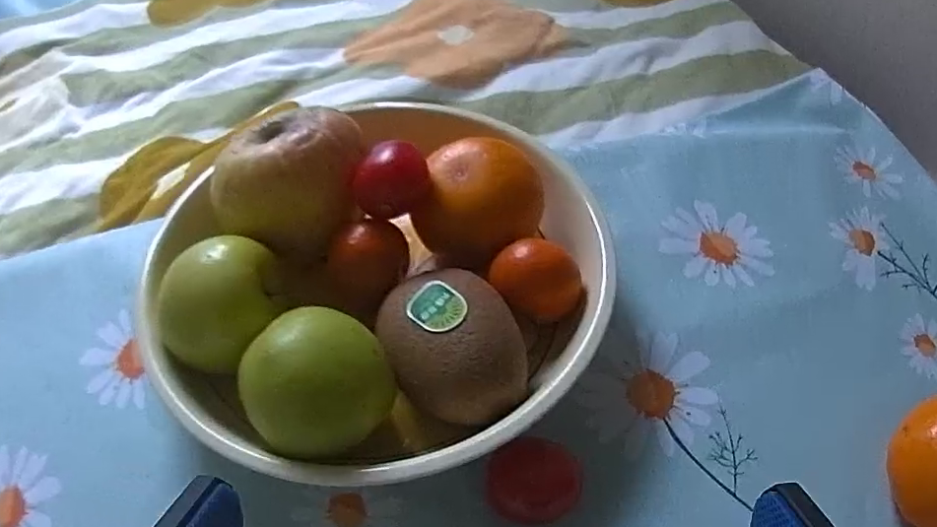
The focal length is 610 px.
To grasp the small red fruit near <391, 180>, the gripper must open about 0.032 meters.
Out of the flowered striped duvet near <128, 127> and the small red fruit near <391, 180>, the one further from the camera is the flowered striped duvet.
